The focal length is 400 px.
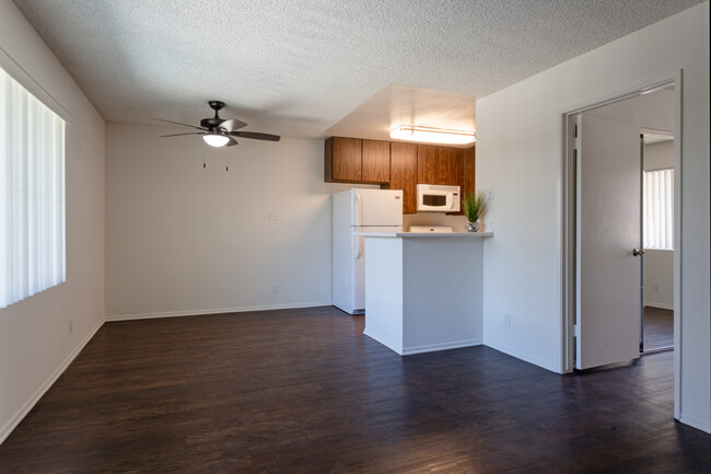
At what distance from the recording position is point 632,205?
342cm

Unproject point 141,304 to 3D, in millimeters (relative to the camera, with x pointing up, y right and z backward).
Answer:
(-863, -2723, -5070)

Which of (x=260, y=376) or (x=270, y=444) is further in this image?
(x=260, y=376)

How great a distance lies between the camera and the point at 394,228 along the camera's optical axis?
559 centimetres

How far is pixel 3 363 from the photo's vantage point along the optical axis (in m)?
2.17

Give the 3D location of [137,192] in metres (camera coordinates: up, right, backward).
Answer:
(0.57, -2.76, -5.04)

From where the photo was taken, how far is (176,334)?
14.1 feet

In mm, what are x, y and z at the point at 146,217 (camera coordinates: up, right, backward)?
(251, -2673, -5082)

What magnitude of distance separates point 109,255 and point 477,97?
466 cm

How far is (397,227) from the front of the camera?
562 centimetres

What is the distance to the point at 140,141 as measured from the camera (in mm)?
5039

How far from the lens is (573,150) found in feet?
10.3

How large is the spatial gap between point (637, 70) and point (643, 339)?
8.32ft

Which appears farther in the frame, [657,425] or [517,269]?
[517,269]

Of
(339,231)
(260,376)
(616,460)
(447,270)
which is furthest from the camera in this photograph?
(339,231)

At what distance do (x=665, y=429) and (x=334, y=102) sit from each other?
3.67 m

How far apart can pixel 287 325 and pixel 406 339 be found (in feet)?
5.58

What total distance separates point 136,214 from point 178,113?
1451mm

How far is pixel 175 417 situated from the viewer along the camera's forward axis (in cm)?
239

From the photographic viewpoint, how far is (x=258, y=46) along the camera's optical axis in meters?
2.86

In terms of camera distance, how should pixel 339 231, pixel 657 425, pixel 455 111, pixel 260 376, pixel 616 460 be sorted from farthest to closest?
pixel 339 231
pixel 455 111
pixel 260 376
pixel 657 425
pixel 616 460

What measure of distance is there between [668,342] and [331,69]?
13.7 feet

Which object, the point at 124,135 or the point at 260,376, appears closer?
the point at 260,376
